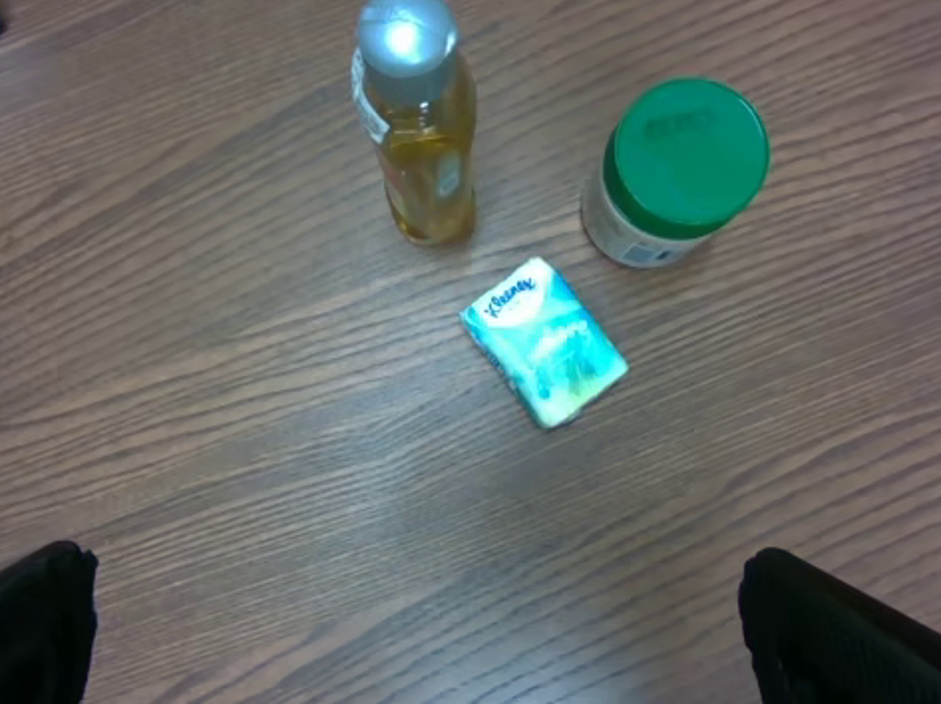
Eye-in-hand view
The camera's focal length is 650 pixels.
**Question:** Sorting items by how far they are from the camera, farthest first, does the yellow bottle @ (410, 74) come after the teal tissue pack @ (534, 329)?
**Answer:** yes

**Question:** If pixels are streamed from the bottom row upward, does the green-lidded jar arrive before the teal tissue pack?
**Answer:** no

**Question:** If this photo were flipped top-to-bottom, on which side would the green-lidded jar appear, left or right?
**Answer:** right

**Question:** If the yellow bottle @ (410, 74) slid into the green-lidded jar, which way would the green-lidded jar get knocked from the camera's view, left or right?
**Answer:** right

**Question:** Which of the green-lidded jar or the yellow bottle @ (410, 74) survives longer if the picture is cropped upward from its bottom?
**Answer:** the yellow bottle

